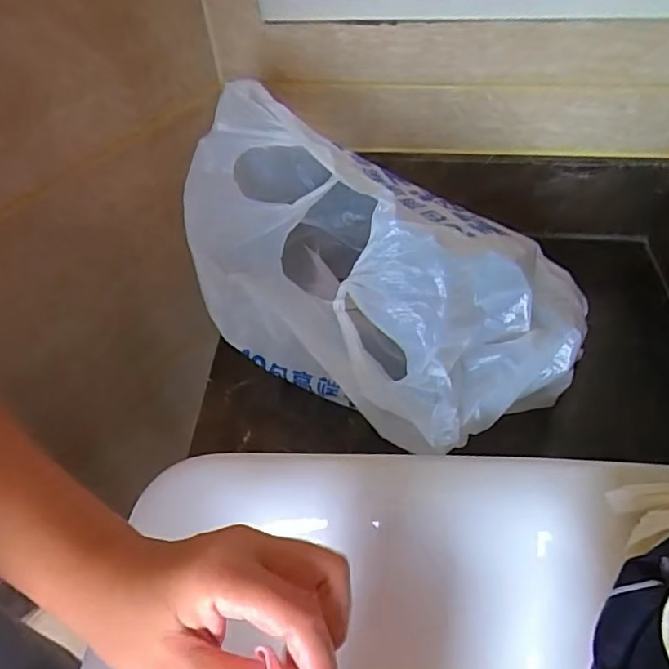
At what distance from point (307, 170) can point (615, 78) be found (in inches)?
13.17

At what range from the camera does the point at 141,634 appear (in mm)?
225

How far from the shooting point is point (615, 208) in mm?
657

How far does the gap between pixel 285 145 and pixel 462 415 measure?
293mm

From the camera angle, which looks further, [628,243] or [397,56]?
[628,243]

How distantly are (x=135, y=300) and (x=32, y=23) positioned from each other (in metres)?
0.285

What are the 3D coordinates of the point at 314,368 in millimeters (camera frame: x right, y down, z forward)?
(-18, 30, 493)

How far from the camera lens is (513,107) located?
60.4 cm

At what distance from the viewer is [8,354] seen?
550 millimetres

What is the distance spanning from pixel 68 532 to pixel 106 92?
0.472m

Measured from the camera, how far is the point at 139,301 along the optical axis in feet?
2.174

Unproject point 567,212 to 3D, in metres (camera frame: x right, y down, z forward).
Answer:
(0.276, -0.144, 0.667)

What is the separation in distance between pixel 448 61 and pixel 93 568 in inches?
21.77

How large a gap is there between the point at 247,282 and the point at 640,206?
0.464 meters

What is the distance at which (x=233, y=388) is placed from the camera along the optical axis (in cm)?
57.2

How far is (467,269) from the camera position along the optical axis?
40.4cm

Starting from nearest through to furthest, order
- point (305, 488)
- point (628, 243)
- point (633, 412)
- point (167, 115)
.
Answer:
point (305, 488) < point (633, 412) < point (167, 115) < point (628, 243)

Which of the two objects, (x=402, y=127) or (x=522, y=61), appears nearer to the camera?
(x=522, y=61)

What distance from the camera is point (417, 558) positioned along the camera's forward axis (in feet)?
1.320

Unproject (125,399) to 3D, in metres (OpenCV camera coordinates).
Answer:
(-0.258, 0.081, 0.696)

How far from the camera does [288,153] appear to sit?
530 mm

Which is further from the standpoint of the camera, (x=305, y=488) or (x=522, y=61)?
(x=522, y=61)

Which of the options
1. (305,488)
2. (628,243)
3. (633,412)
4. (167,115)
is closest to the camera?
(305,488)
